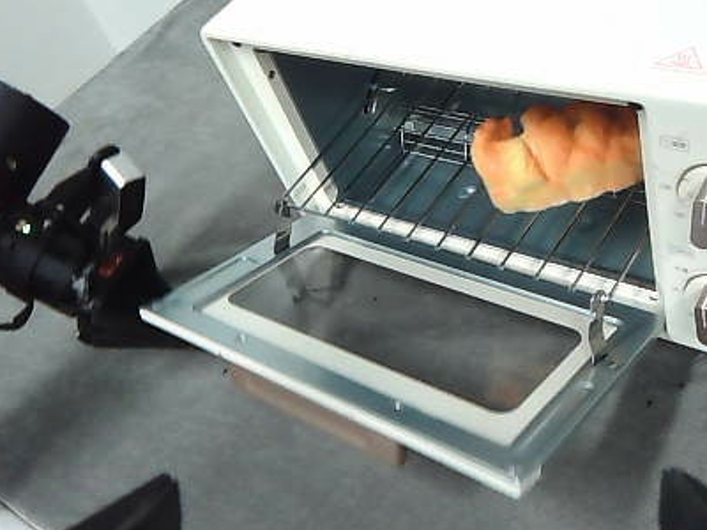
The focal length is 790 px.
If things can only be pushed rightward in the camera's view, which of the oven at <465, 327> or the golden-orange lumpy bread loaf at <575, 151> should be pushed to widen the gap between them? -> the golden-orange lumpy bread loaf
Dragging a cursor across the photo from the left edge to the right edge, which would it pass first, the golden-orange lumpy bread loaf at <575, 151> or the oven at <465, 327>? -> the oven
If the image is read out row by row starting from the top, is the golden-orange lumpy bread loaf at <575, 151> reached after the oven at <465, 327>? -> no
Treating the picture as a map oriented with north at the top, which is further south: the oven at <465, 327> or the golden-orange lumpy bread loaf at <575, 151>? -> the oven
